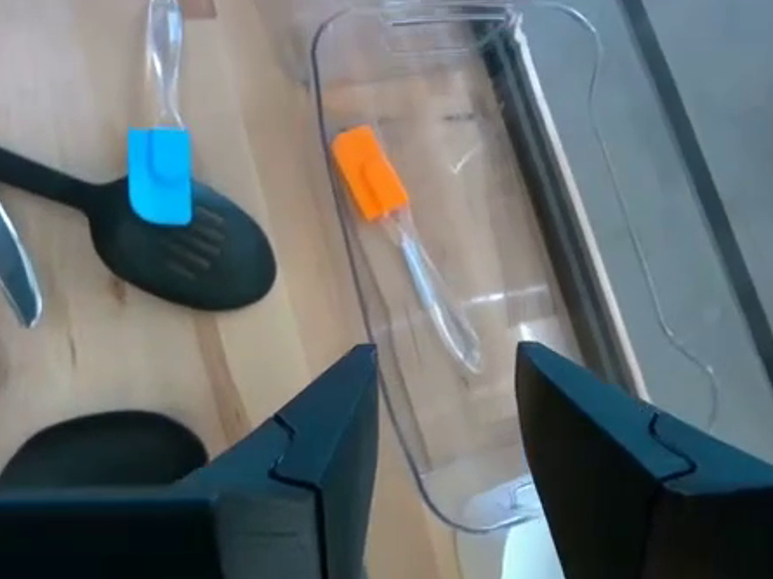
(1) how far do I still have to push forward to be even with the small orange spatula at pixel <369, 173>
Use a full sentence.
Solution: The forward distance from the fingertips along the tool axis to the small orange spatula at pixel <369, 173> is 26.9 cm.
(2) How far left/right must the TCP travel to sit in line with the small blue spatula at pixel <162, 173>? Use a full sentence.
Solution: The sideways correction needed to align the end effector with the small blue spatula at pixel <162, 173> is 14.1 cm to the left.
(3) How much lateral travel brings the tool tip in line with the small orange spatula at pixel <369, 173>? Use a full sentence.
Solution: With respect to the gripper tips, the lateral displacement of the small orange spatula at pixel <369, 173> is 3.4 cm to the left.
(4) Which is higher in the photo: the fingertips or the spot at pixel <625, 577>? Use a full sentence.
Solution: The fingertips are higher in the photo.
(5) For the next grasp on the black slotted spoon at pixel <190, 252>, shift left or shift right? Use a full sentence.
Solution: Relative to my fingers, the black slotted spoon at pixel <190, 252> is on my left.
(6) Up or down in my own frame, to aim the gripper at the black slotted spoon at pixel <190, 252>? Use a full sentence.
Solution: To aim directly at the black slotted spoon at pixel <190, 252>, the end effector must shift, in its own frame, down.
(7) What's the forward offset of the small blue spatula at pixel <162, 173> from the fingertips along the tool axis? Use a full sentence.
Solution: Depth-wise, along the approach, the small blue spatula at pixel <162, 173> lies in front of the fingers by 20.8 cm.
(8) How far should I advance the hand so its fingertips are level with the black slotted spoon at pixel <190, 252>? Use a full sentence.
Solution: To be level with the black slotted spoon at pixel <190, 252>, the gripper must still advance 19.8 cm.
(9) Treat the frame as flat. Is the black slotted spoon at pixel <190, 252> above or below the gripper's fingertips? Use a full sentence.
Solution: The black slotted spoon at pixel <190, 252> appears above the gripper's fingertips in the frame.
